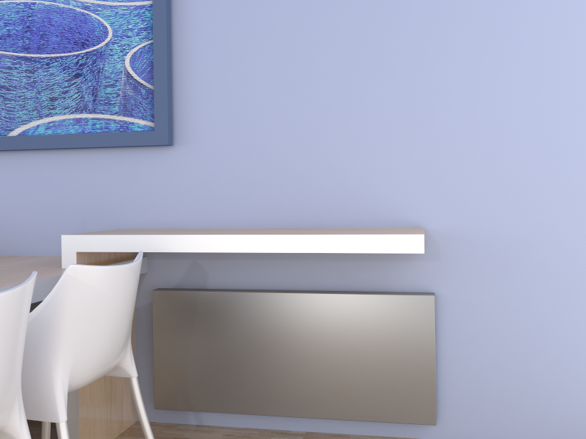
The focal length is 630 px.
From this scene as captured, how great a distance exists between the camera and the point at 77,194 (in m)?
2.78

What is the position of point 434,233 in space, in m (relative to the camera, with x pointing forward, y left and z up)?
(2.46, -0.56, -0.06)

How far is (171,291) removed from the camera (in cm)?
262

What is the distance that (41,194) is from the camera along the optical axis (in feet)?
9.23

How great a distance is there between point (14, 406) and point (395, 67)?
70.1 inches

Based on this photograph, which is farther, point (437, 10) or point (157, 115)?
point (157, 115)

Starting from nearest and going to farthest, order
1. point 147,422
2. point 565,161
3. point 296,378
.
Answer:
1. point 147,422
2. point 565,161
3. point 296,378

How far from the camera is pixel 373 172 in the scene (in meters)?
2.50

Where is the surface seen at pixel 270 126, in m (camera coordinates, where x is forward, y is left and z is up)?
(2.58, 0.09, 0.39)

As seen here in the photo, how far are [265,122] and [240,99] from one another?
0.15 m

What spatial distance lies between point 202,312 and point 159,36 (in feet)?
3.81

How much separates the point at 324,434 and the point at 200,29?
1756mm

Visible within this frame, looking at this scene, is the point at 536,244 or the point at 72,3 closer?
the point at 536,244

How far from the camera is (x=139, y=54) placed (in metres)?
2.62

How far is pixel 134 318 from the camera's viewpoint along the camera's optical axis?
2.73 m

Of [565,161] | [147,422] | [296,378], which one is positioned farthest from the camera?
[296,378]

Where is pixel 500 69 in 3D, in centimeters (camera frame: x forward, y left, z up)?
(239, -80, 58)

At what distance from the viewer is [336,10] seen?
2.51 m

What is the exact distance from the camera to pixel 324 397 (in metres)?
2.49

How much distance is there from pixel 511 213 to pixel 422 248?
577 mm

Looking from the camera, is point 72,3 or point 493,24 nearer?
point 493,24

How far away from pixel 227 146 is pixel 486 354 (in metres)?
1.33

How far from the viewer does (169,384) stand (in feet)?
8.63
